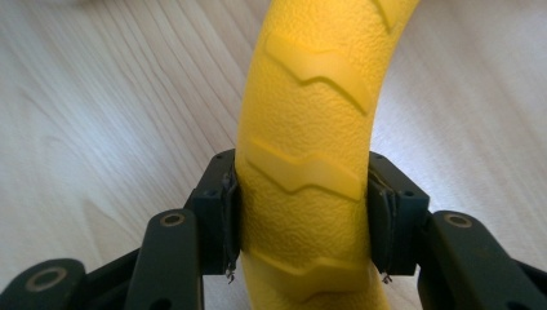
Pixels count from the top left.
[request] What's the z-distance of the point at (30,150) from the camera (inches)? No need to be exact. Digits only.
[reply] 6
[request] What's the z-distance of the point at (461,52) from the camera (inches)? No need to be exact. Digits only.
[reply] 5
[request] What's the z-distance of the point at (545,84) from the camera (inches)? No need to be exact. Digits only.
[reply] 5
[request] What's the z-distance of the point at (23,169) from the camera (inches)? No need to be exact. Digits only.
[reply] 6
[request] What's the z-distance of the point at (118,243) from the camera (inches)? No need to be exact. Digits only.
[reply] 6
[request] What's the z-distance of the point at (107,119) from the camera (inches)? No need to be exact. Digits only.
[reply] 6
